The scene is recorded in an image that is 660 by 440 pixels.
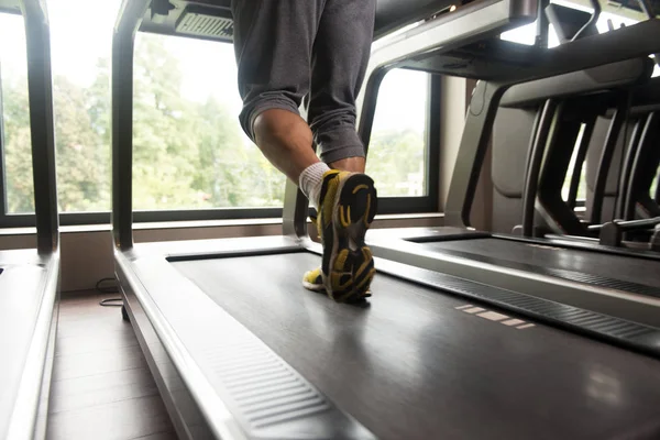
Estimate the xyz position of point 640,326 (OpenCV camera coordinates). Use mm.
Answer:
(603, 206, 980)

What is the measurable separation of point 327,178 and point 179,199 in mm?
1781

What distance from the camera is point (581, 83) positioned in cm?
241

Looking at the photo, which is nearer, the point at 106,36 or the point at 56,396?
the point at 56,396

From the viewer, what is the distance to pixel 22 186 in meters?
2.30

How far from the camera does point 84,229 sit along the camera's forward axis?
7.17ft

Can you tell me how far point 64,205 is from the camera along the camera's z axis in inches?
94.9

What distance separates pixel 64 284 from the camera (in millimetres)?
2105

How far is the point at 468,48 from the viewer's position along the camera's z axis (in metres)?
2.01

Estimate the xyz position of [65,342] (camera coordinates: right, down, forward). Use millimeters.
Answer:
(-768, 356, 1467)

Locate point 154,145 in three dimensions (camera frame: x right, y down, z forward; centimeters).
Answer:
(-89, -38, 256)

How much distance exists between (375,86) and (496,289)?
1259mm

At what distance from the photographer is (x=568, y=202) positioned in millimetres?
2943

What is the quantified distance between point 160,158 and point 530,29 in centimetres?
285

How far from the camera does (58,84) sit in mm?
2340

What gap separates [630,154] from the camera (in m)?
3.20

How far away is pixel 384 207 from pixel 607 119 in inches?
70.0

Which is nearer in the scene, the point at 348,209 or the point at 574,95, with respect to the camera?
the point at 348,209

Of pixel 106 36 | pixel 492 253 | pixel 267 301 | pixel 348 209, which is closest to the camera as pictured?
pixel 348 209

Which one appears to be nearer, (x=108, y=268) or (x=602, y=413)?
(x=602, y=413)

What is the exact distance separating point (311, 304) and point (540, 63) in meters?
1.63

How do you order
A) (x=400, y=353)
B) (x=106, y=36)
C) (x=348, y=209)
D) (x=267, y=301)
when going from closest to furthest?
(x=400, y=353) < (x=348, y=209) < (x=267, y=301) < (x=106, y=36)

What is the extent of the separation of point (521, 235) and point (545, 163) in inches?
18.0
